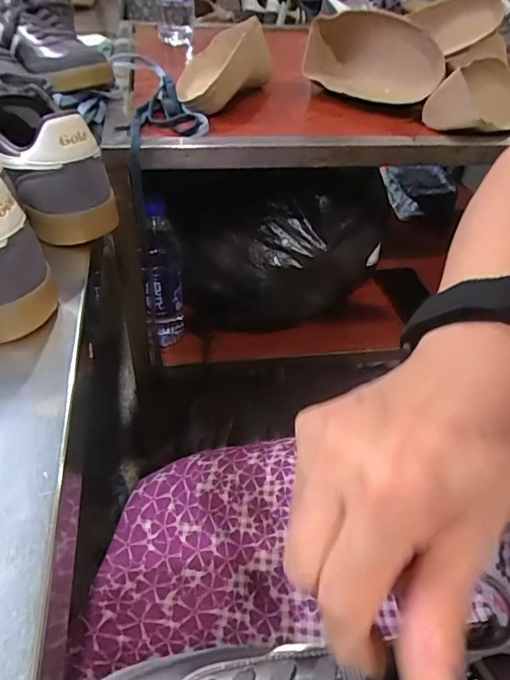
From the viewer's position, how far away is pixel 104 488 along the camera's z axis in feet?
3.423

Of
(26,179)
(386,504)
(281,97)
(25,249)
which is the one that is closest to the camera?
(386,504)

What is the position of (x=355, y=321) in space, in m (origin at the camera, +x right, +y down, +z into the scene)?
(0.164, -0.030, 0.804)

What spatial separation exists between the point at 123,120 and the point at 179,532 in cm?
43.3

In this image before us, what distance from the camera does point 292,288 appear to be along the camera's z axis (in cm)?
73.5

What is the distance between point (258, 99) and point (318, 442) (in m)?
0.604

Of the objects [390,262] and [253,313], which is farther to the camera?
[390,262]

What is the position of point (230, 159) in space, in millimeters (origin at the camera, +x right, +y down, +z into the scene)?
(-26, -191, 514)

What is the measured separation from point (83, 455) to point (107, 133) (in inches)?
30.95

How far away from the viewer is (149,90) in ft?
2.252

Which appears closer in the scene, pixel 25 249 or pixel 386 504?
pixel 386 504

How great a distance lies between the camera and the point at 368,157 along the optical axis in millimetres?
553

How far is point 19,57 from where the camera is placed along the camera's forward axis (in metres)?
0.544

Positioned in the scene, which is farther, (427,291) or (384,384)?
(427,291)

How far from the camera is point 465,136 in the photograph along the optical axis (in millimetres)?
566

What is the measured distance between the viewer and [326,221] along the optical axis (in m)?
0.694

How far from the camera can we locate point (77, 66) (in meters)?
0.555

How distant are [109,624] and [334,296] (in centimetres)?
55.1

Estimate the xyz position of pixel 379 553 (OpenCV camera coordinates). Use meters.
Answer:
(0.036, 0.063, 0.145)

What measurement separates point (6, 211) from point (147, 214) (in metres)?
0.343

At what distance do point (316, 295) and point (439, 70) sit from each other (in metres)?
0.333

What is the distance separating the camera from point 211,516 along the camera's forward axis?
427mm

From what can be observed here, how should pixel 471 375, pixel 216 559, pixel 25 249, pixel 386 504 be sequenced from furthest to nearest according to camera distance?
pixel 216 559 > pixel 25 249 > pixel 471 375 > pixel 386 504
